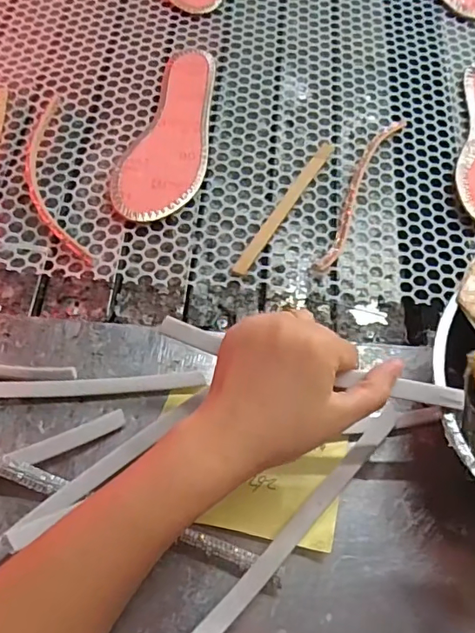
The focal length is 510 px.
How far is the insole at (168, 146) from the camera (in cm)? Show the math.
Edges: (212, 56), (127, 220)
Actual span: about 19.2 cm
Span in pixels = sqrt((212 - 127)^2 + (220 - 56)^2) = 185 px
Distance = focal length * actual span / span in pixels = 510 * 19.2 / 185 = 52.9 cm
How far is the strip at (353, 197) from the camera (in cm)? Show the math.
Edges: (392, 122), (317, 273)
Actual span: about 17.1 cm
Span in pixels = sqrt((392 - 317)^2 + (273 - 122)^2) = 169 px
Distance = focal length * actual span / span in pixels = 510 * 17.1 / 169 = 51.6 cm
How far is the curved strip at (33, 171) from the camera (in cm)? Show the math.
Edges: (52, 97), (89, 267)
Actual span: about 17.1 cm
Span in pixels = sqrt((89 - 52)^2 + (267 - 97)^2) = 174 px
Distance = focal length * actual span / span in pixels = 510 * 17.1 / 174 = 50.1 cm
